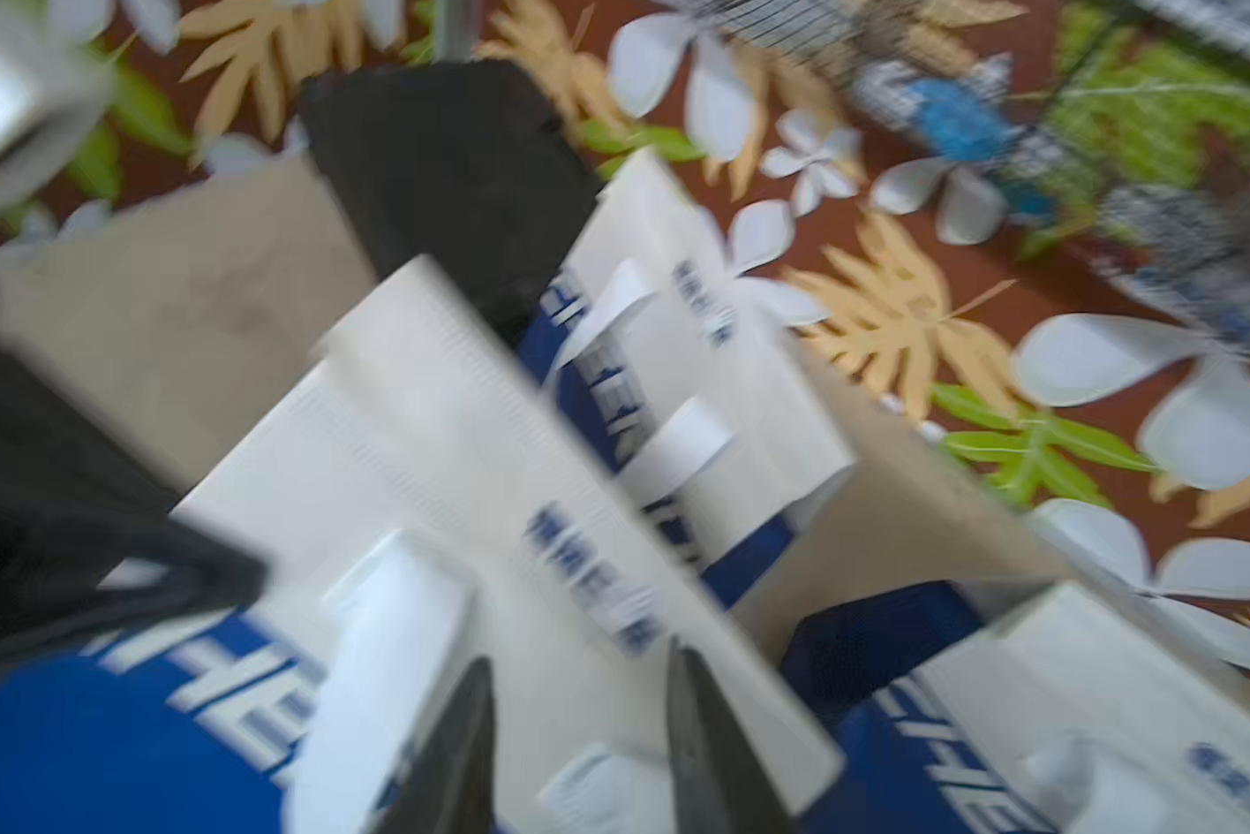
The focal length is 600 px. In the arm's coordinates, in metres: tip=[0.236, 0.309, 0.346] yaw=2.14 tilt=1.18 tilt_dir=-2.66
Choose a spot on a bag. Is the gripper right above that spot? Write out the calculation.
Bag: at (663, 357)
Spot straight below the gripper: (508, 778)
Gap right in the image ~ 0.070 m
Gap up in the image ~ 0.177 m
Image right, in the arm's axes = (cos(yaw), sin(yaw)) = (cos(2.14), sin(2.14)) = (-0.539, 0.842)
Image up, in the arm's axes = (-sin(yaw), cos(yaw)) = (-0.842, -0.539)
Move = gap right * image right + gap up * image up = 0.070 * (-0.539, 0.842) + 0.177 * (-0.842, -0.539) = (-0.187, -0.036) m
Target = tip + move = (0.236, 0.309) + (-0.187, -0.036) = (0.049, 0.273) m
Distance to move = sqrt((-0.187)**2 + (-0.036)**2) = 0.190 m
Lined up (within 0.02 m)? 0.190 >= 0.02, so no
